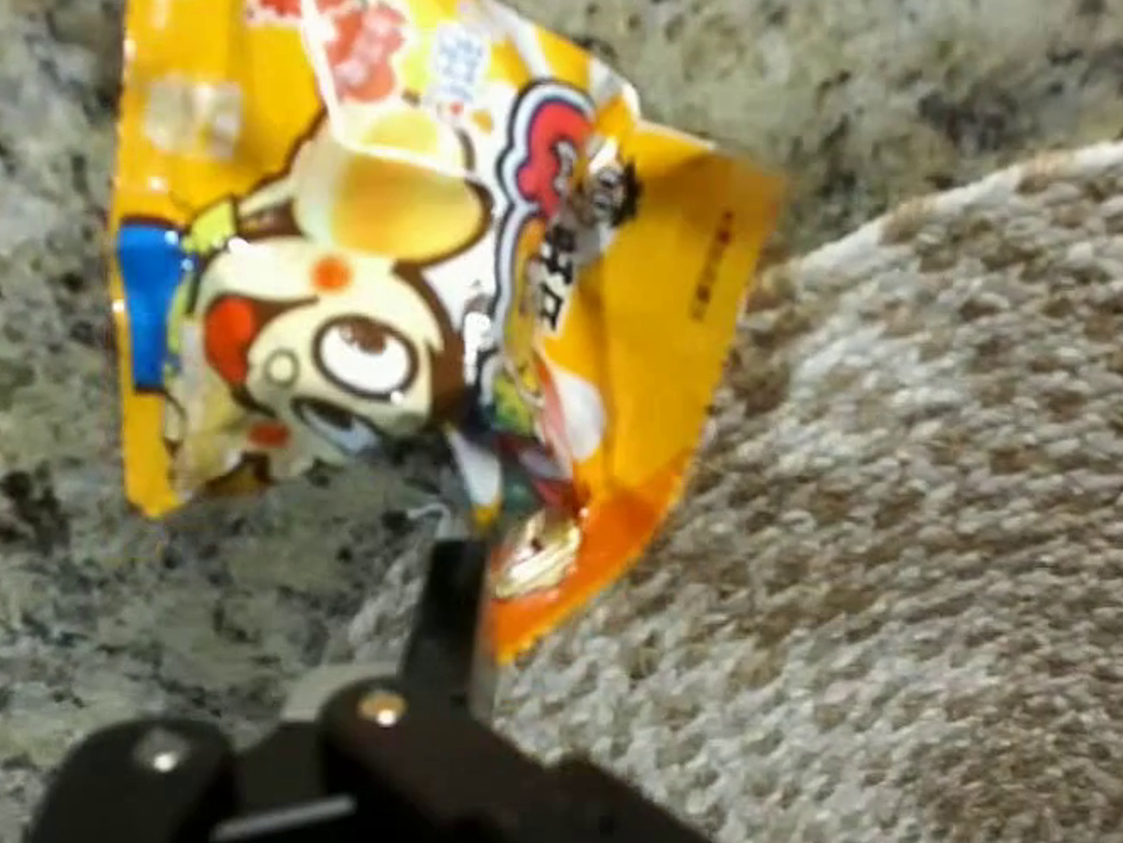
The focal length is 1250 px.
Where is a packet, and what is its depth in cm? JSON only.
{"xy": [430, 252], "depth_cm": 15.9}
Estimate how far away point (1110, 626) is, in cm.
28.1
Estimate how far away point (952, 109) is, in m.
0.21
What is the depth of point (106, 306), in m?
0.19
